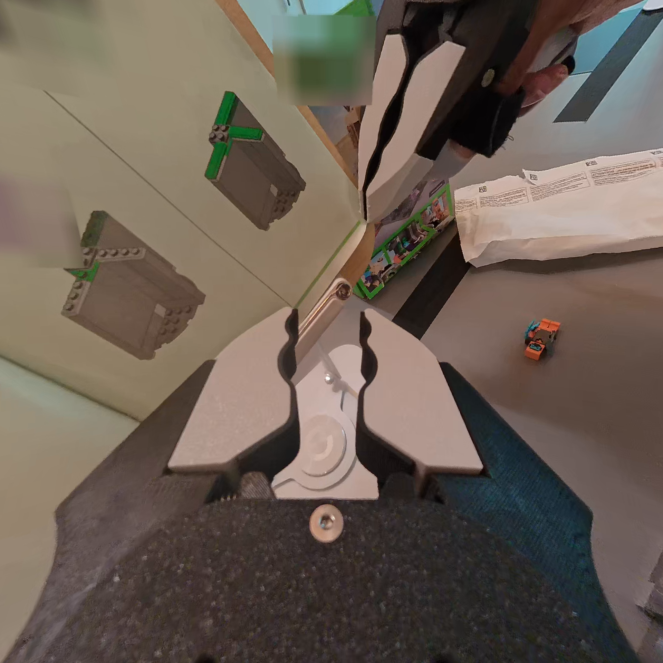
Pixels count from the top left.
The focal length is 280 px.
distance from point (547, 62) to point (562, 367) in cm?
Answer:
23.5 cm
What is the distance between point (602, 502) and point (155, 122), measured point to point in cm?
Answer:
37.4 cm
Need depth of point (602, 502) from the camera. Report lengths in cm.
Answer:
20.6 cm
Looking at this photo, what's the depth of point (155, 122) in cm?
Answer:
13.7 cm
depth from camera for point (393, 136)
Report lengths in cm.
Answer:
15.4 cm
How far does the camera sit from point (547, 62) in cm?
Answer:
15.1 cm
distance from camera to point (603, 360) in cm?
Answer:
25.5 cm
Between point (393, 136) and point (603, 360), what's the distance in cm?
Answer:
27.3 cm
